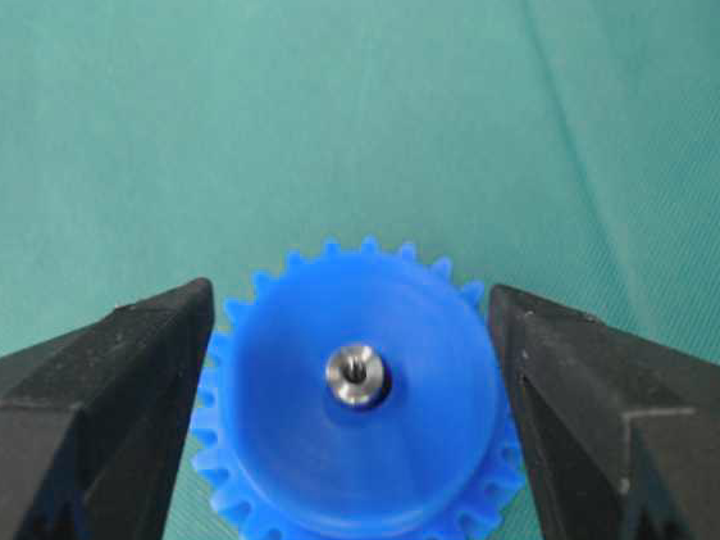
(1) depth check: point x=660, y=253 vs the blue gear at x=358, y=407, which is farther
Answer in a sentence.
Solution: Of the pair point x=660, y=253 and the blue gear at x=358, y=407, the one farther out is point x=660, y=253.
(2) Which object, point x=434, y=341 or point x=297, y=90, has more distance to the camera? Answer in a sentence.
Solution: In this photo, of point x=434, y=341 and point x=297, y=90, the more distant one is point x=297, y=90.
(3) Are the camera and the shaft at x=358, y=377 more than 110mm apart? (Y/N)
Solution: Y
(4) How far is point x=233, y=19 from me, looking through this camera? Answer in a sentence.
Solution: The estimated depth of point x=233, y=19 from the camera is 269mm.
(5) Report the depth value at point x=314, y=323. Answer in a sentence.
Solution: The camera's distance to point x=314, y=323 comes out to 180mm.
